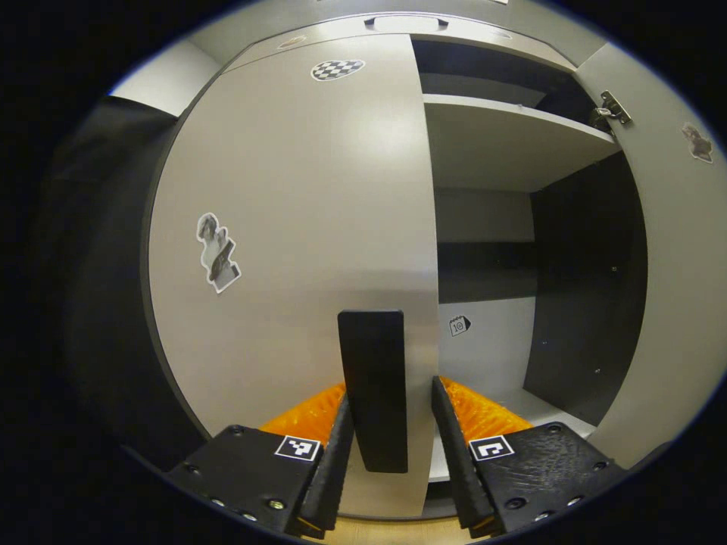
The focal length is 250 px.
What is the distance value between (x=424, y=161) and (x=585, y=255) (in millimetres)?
281

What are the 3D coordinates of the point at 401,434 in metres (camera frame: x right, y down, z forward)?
(0.018, 0.111, 0.114)

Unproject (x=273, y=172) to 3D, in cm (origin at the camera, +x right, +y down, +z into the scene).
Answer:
(-6.7, -8.0, 15.2)

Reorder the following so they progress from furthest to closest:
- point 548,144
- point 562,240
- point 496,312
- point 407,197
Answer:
point 496,312 > point 562,240 > point 548,144 > point 407,197

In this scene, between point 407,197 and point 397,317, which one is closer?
point 397,317

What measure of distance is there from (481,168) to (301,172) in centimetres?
27.2

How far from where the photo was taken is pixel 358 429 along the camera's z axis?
114 millimetres

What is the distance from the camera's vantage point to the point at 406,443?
0.375ft

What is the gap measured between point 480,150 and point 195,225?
311 mm

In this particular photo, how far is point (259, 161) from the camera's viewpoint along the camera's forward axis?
153 millimetres

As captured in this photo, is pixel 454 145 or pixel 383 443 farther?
pixel 454 145

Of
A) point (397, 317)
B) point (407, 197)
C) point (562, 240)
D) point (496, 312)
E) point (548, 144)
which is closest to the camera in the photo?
point (397, 317)

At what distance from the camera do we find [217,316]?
0.158 metres

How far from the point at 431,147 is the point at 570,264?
0.277 metres

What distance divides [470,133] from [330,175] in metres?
0.170

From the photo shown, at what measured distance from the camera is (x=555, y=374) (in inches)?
10.90

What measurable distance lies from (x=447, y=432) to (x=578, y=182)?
38.1 cm

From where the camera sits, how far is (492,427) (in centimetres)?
6.6

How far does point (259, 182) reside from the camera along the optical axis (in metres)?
0.153

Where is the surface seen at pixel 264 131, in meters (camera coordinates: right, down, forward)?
(-0.085, -0.128, 0.153)

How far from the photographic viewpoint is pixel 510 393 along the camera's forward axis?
0.374 metres

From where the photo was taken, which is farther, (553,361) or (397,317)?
(553,361)

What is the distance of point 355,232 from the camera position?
0.485 ft
